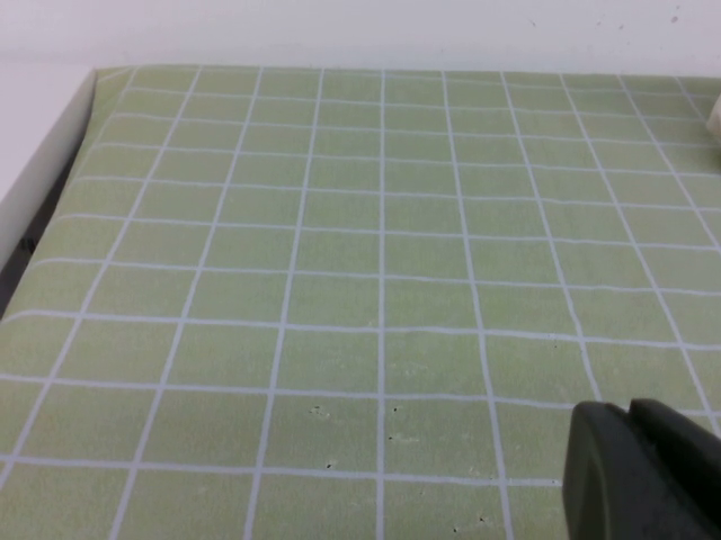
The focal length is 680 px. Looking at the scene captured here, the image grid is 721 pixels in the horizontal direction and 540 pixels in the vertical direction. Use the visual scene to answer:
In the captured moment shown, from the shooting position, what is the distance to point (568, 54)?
0.581m

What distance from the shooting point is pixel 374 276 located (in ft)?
1.227

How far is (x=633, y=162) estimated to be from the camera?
473mm

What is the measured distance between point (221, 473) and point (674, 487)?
222 millimetres

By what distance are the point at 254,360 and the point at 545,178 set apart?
0.244 metres

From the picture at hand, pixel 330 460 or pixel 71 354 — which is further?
pixel 71 354

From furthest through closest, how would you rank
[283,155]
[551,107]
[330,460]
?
[551,107], [283,155], [330,460]

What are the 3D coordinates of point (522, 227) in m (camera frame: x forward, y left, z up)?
(0.412, -0.100, 0.031)

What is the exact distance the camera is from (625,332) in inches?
13.64

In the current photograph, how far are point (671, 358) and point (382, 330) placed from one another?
0.141 meters

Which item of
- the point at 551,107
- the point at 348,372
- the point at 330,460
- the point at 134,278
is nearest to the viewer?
the point at 330,460

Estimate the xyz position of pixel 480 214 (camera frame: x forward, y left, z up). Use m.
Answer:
(0.422, -0.077, 0.040)

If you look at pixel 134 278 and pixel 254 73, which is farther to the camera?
pixel 254 73

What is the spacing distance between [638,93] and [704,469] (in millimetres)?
530

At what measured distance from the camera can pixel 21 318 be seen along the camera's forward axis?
0.340 meters

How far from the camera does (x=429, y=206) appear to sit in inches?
16.79

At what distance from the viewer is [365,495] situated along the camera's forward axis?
272 millimetres

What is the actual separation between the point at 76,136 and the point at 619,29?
0.443 meters

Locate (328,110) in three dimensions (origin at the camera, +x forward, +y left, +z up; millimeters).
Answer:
(517, 21, 128)

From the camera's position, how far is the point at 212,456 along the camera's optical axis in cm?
28.3

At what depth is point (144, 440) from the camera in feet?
0.946

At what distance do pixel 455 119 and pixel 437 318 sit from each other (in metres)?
0.218

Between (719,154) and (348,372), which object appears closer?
(348,372)
